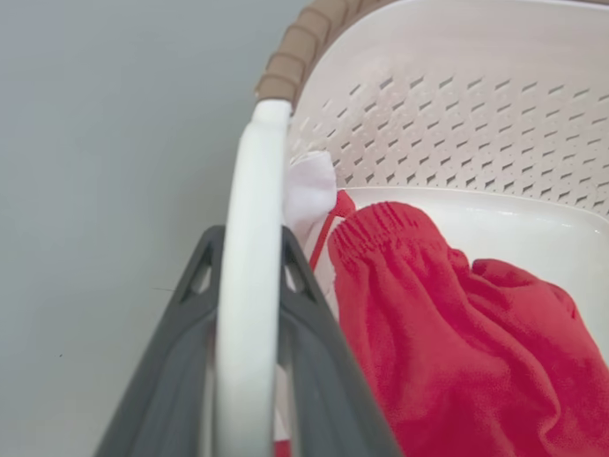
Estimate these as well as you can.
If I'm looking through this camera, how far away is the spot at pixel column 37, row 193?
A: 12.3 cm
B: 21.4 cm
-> B
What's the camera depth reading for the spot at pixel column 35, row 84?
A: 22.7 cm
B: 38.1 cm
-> A
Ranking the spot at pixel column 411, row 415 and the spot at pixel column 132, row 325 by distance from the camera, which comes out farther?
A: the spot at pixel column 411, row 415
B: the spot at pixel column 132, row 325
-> B
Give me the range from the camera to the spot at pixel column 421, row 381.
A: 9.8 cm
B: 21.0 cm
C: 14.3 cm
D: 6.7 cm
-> C
